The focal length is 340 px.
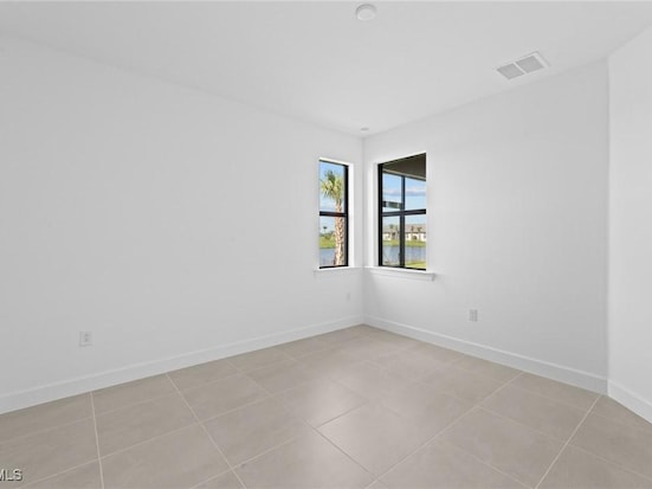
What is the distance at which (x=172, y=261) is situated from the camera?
3.09 metres

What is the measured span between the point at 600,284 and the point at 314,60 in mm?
2868

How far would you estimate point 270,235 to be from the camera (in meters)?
3.80

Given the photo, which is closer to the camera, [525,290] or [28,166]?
[28,166]

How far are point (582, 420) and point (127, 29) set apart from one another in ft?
13.1

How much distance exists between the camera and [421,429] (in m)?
2.16

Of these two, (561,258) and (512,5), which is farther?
(561,258)

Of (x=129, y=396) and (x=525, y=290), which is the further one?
(x=525, y=290)

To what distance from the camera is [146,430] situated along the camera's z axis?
2125 mm

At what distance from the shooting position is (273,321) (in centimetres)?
384

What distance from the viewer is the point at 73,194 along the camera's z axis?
2.60 metres

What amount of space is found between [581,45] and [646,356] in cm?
223

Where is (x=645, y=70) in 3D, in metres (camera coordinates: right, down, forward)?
(2.16, -1.18, 2.34)

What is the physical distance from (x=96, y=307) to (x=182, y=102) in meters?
1.92

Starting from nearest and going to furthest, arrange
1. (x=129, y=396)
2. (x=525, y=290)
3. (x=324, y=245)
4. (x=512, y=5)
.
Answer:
(x=512, y=5) → (x=129, y=396) → (x=525, y=290) → (x=324, y=245)

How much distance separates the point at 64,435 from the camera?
2.06 m

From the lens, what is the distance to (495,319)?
3377 mm

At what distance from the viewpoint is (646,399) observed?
91.0 inches

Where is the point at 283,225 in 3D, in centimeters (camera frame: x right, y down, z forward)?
(-49, -22, 392)

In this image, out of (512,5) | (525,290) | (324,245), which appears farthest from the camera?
(324,245)

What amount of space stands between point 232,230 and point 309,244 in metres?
1.04

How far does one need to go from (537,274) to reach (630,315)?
714 mm

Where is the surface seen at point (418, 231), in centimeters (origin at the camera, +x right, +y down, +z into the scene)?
(115, -16, 426)
